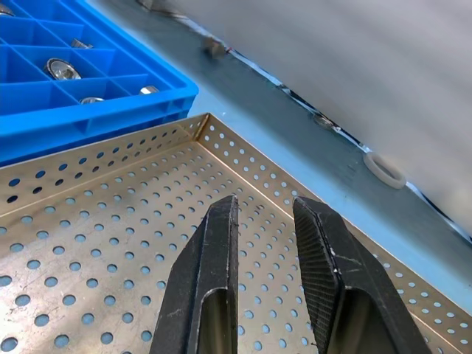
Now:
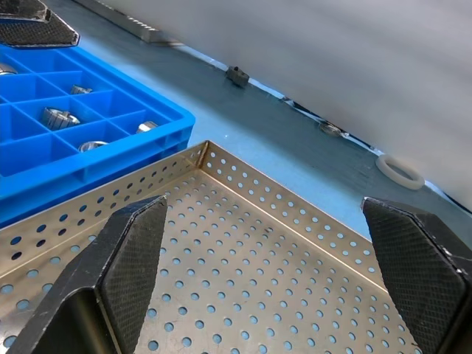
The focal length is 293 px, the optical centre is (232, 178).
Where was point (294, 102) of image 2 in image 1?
[291, 91]
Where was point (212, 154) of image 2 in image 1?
[211, 127]
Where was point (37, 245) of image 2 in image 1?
[33, 191]
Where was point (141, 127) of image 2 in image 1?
[142, 90]
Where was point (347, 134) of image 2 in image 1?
[339, 128]
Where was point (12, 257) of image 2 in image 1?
[8, 200]
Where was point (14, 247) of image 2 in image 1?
[11, 189]
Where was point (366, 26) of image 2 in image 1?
[371, 22]
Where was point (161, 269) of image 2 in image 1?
[156, 231]
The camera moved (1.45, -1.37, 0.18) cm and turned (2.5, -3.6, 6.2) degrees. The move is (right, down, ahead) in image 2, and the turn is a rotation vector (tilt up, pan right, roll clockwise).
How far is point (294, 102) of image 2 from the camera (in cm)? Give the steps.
Match in image 1: (291, 91)
Lens distortion: small
Without the rotation = (291, 91) rotated by (-2.5, 3.6, -6.2) degrees = (300, 97)
Parallax in x = 300 - 294 = 6 px, too small to triangulate
Depth by eye ≈ 66.3 cm
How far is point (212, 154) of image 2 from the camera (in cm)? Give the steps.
Match in image 1: (211, 127)
Lens distortion: small
Without the rotation = (211, 127) rotated by (-2.5, 3.6, -6.2) degrees = (225, 142)
Parallax in x = 225 - 212 = 13 px
Pixels from centre = 225 - 232 = -7 px
Depth = (focal length * move right - pixels from centre * move ahead) / parallax = (293 * 1.45 - (-7) * 0.18) / 13 = (424.85 - (-1.26)) / 13 = 426.11 / 13 = 32.8 cm
